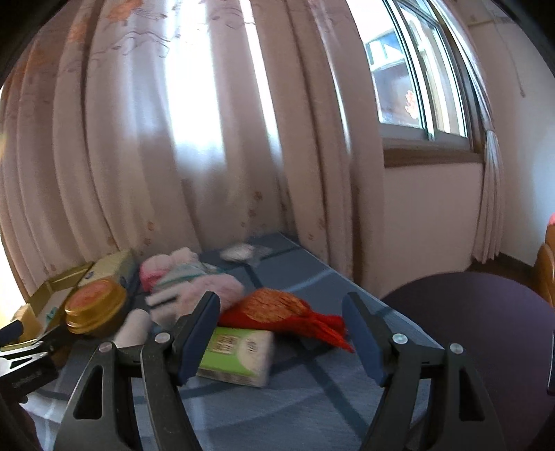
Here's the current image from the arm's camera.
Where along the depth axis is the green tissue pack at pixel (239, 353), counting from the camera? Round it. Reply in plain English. Looks like 6 in.
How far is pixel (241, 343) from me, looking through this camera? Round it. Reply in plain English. It's roughly 6 in from the lens.
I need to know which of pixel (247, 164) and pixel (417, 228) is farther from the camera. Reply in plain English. Pixel (417, 228) is deeper.
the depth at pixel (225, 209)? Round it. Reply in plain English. I'd estimate 16 in.
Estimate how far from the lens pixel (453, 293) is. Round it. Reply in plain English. I'd say 14 in.
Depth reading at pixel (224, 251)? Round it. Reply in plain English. 15 in from the camera.
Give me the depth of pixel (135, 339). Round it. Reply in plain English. About 7 in.
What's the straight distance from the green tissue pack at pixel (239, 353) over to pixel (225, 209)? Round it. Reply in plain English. The distance is about 13 in.
